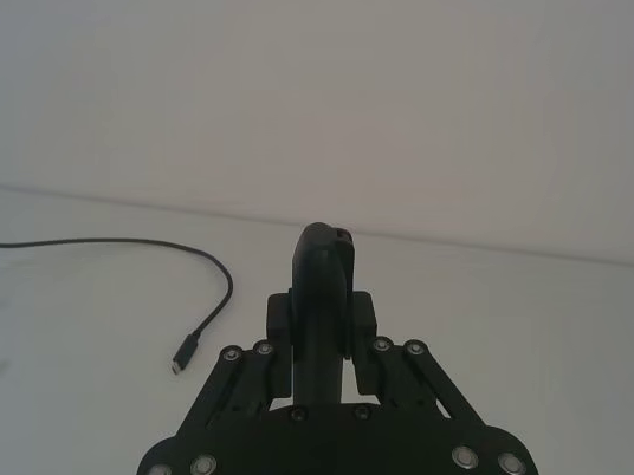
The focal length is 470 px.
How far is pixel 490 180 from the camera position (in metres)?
0.505

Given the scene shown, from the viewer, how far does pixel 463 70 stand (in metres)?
0.453

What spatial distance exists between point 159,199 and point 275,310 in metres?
0.464

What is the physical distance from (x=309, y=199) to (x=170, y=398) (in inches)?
11.42

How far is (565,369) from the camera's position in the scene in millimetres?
371

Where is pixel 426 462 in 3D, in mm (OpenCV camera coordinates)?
(24, 49, 104)

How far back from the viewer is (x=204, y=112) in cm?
51.7

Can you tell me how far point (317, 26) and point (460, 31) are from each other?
0.137m

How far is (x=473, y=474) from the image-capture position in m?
0.101

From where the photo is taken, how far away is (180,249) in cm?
48.7

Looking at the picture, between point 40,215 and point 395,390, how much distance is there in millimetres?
530

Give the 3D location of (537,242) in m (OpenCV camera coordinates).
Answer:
(0.247, 0.006, 0.528)

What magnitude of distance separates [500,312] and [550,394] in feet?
0.298

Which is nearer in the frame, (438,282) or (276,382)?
(276,382)

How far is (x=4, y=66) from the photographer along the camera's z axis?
523mm

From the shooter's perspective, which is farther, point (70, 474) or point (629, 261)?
point (629, 261)

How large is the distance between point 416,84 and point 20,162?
50.6cm

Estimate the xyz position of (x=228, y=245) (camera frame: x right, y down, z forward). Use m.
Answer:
(-0.095, 0.008, 0.501)

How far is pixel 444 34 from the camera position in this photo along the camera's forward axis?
1.441 ft

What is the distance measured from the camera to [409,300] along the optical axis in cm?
43.2

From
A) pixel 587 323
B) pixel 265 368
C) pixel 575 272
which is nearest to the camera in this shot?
pixel 265 368

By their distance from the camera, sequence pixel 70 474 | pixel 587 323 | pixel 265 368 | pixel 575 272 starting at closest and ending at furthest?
pixel 265 368 < pixel 70 474 < pixel 587 323 < pixel 575 272

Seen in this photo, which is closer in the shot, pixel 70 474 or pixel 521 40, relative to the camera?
pixel 70 474
